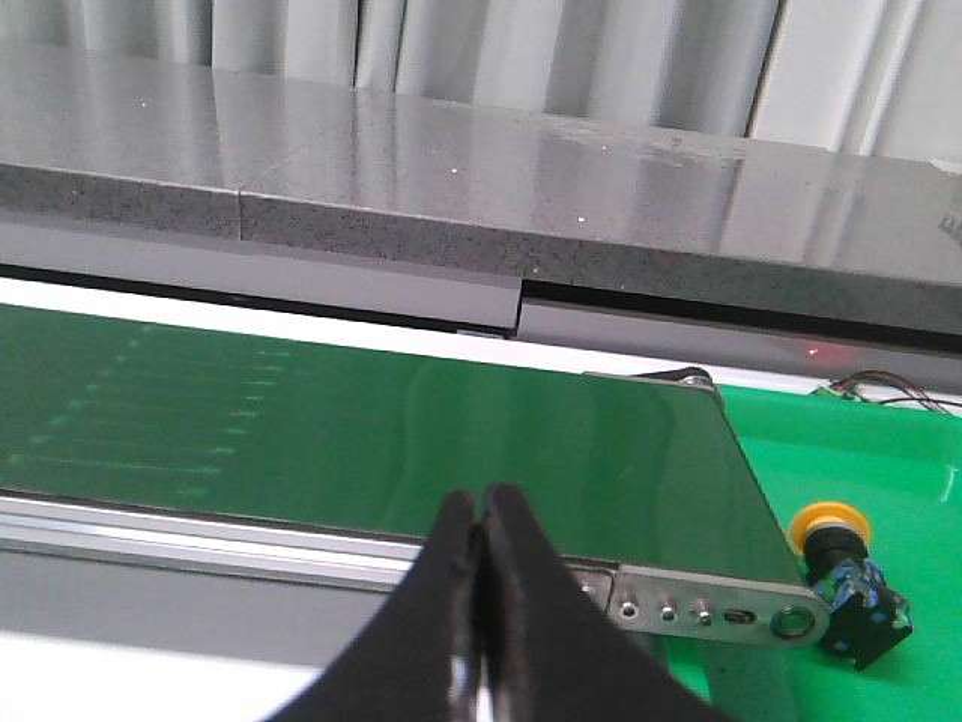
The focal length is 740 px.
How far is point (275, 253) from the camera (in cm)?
58.2
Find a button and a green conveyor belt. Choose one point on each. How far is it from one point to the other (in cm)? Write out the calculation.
Button: at (845, 572), depth ≈ 33.2 cm
Green conveyor belt: at (378, 436), depth ≈ 33.6 cm
Offset across the image ≈ 21.7 cm
Depth offset = 33.6 - 33.2 = 0.4 cm
Distance = √(offset across the image² + depth offset²) = √(21.7² + 0.4²) = 21.7 cm
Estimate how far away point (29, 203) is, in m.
0.559
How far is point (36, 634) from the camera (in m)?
0.304
